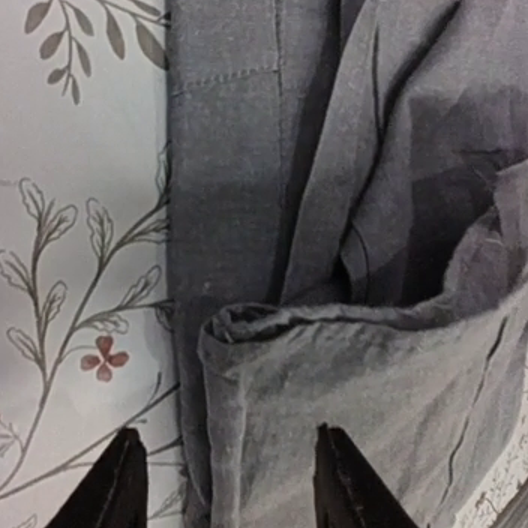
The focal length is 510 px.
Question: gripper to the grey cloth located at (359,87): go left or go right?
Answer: right

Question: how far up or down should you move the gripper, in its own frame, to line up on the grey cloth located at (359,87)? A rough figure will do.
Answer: 5 centimeters up

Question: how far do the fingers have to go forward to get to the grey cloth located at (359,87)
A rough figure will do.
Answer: 9 centimeters

